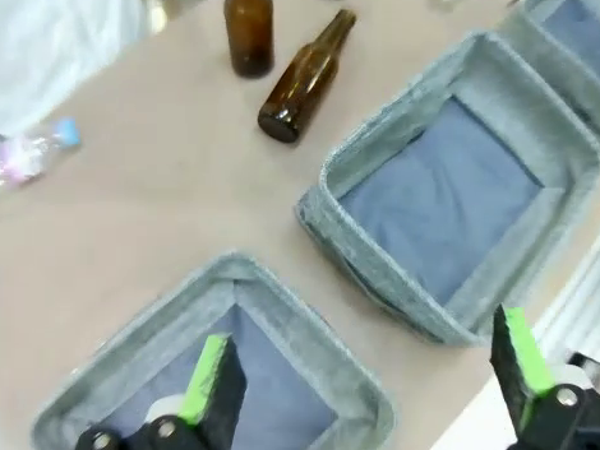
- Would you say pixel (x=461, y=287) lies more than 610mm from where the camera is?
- No.
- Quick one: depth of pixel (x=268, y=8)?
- 450mm.
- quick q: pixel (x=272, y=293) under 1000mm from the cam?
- Yes.
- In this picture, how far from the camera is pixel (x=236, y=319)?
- 456mm.
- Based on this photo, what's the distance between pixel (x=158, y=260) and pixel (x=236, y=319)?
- 106mm.
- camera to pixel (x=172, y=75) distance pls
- 551mm.
